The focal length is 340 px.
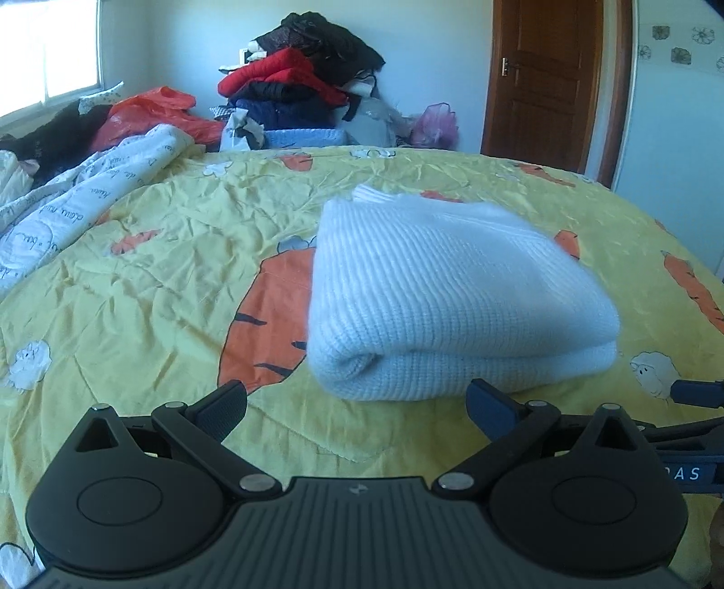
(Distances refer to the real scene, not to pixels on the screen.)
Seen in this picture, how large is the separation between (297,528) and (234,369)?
193mm

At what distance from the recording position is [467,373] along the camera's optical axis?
0.198 metres

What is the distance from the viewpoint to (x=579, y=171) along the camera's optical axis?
6.740ft

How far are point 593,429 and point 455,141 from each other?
2.326 m

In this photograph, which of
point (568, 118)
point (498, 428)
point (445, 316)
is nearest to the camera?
point (498, 428)

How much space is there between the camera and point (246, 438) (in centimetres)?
18.4

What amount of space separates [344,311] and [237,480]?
0.412 feet

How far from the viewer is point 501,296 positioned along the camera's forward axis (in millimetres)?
192

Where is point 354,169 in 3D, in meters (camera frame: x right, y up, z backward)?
(-0.003, 0.242, -0.583)

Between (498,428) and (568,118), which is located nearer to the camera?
(498,428)

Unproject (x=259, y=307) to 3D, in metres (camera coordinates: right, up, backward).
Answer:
(-0.082, -0.004, -0.277)

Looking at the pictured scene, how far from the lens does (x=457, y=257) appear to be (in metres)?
0.220

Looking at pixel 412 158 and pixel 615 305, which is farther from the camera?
pixel 412 158

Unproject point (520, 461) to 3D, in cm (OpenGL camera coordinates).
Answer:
(4.0, -3.8, -6.8)

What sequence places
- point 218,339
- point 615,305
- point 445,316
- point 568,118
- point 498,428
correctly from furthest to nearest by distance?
1. point 568,118
2. point 615,305
3. point 218,339
4. point 445,316
5. point 498,428

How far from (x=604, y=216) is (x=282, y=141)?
84.0cm

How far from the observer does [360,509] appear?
0.175ft

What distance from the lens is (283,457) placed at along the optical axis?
0.576ft

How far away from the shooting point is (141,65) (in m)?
1.771

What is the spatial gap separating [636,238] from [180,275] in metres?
0.678

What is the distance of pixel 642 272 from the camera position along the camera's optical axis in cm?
33.9

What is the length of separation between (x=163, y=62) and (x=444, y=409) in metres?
3.057

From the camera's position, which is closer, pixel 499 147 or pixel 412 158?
pixel 412 158
